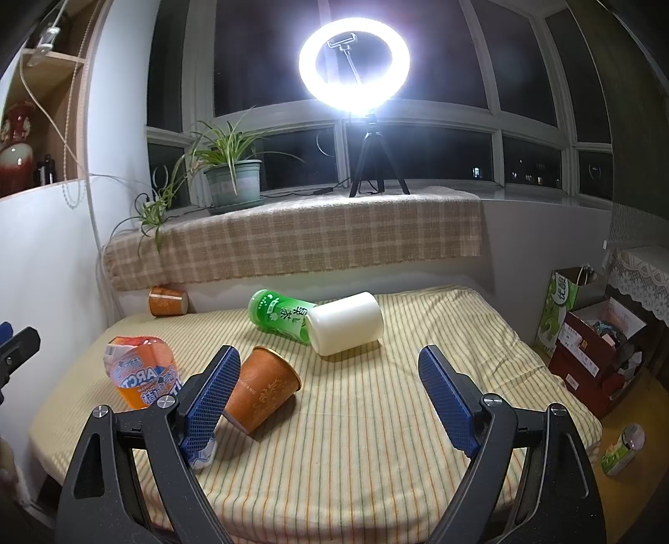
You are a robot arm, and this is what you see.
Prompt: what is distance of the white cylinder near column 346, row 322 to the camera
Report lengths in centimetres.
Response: Roughly 33.6cm

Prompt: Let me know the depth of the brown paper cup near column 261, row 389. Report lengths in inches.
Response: Roughly 9.3in

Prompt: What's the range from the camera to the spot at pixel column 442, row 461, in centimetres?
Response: Roughly 17.8cm

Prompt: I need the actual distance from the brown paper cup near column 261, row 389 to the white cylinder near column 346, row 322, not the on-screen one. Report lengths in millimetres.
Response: Roughly 146mm

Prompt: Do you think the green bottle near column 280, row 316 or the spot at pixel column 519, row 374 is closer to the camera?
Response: The spot at pixel column 519, row 374

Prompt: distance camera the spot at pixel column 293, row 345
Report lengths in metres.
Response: Roughly 0.389m

